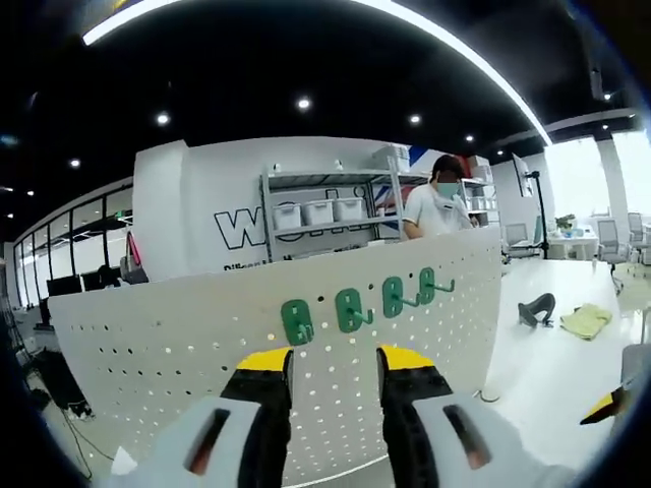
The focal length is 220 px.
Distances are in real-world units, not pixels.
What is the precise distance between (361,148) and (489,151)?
3.67 m

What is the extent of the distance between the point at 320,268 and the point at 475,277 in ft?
0.81

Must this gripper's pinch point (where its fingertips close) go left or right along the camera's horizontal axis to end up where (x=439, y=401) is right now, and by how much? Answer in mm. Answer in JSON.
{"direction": "right", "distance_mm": 37}

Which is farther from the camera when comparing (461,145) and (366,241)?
(461,145)

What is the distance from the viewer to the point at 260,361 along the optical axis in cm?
8.9

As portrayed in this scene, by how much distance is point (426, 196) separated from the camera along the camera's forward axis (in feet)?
4.69

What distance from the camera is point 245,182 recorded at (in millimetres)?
2423

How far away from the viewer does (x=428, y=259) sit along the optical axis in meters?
0.23

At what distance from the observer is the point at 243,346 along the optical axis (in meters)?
0.17

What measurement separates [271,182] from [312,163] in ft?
2.94

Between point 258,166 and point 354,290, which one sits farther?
point 258,166

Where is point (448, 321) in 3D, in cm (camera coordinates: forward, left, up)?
(25.2, -16.1, -10.0)

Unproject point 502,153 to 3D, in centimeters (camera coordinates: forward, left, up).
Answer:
(367.2, -431.1, 240.2)

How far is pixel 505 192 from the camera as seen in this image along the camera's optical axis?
11.629ft

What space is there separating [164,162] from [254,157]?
3.902 feet

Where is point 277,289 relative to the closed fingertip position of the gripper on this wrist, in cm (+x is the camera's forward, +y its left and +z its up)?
(5.2, 4.3, 1.6)

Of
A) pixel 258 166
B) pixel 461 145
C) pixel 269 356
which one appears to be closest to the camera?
pixel 269 356

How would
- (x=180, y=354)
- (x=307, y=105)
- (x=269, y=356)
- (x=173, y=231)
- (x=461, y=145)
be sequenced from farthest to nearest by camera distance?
(x=461, y=145)
(x=307, y=105)
(x=173, y=231)
(x=180, y=354)
(x=269, y=356)

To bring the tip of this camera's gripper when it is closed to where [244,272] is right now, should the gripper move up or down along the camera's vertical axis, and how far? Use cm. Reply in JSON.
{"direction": "up", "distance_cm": 3.1}

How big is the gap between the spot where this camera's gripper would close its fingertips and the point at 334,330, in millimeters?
76

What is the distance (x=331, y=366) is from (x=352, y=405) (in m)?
0.07

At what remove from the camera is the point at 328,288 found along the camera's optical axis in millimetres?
191

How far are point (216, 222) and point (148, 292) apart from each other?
2499 mm

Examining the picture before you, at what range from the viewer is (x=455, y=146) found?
3680 millimetres

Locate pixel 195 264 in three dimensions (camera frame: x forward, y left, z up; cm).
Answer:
(219.3, 160.6, -18.9)

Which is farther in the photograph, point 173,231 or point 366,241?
point 366,241

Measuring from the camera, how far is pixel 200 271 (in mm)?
2223
